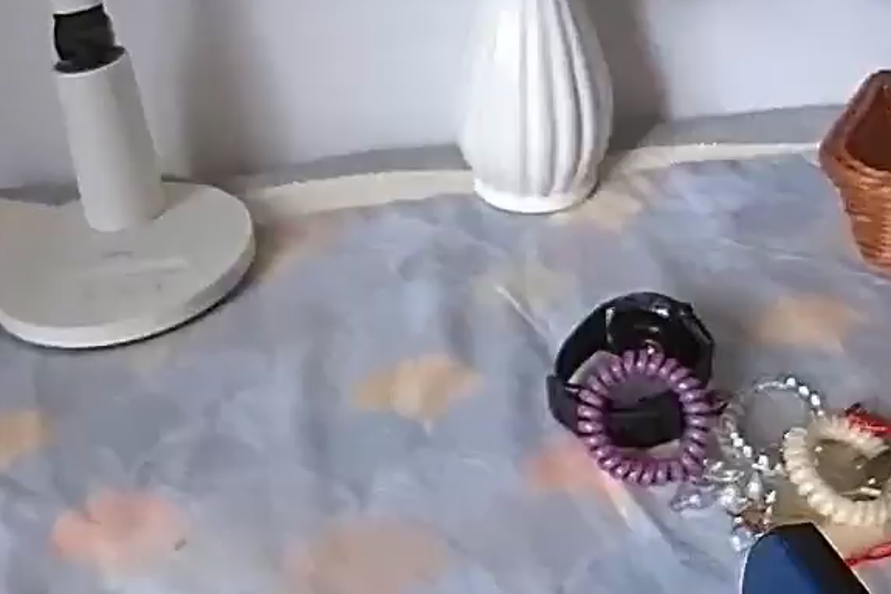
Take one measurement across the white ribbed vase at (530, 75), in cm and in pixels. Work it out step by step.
Actual size ~ 8.0 cm
Endpoints: (467, 71), (609, 82)
Size in the image = sqrt((609 - 467)**2 + (82 - 71)**2) = 142 px
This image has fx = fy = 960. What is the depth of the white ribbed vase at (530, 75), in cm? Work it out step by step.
Distance = focal length * actual size / size in the image = 960 * 8.0 / 142 = 54.1 cm
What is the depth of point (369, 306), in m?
0.489
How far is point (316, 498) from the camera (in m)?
0.374
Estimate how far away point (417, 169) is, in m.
0.599
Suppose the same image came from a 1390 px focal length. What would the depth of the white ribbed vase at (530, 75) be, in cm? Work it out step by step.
Distance = focal length * actual size / size in the image = 1390 * 8.0 / 142 = 78.3 cm
